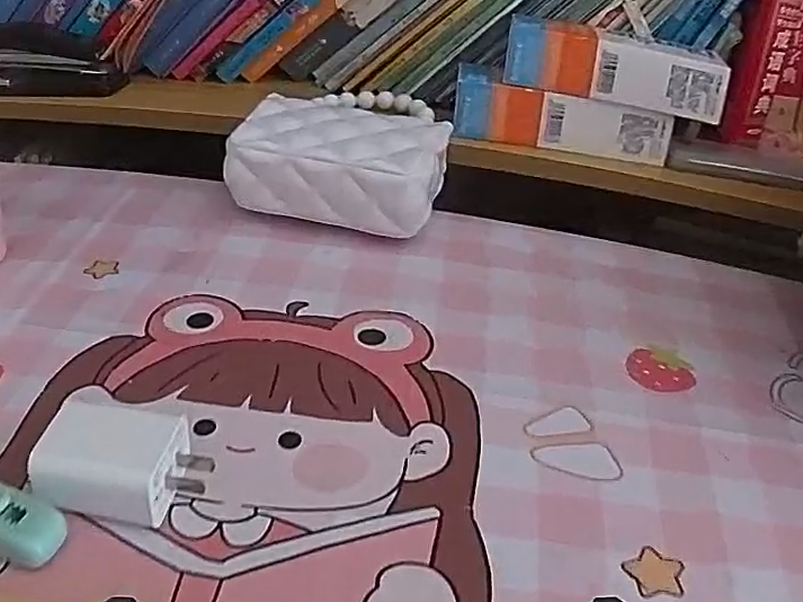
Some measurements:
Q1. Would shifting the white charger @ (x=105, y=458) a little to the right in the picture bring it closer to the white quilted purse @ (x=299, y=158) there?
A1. yes

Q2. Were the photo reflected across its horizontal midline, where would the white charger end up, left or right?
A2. left

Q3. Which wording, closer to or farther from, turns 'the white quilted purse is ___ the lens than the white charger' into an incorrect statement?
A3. closer to

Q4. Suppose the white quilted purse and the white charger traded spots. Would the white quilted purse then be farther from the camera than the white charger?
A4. no

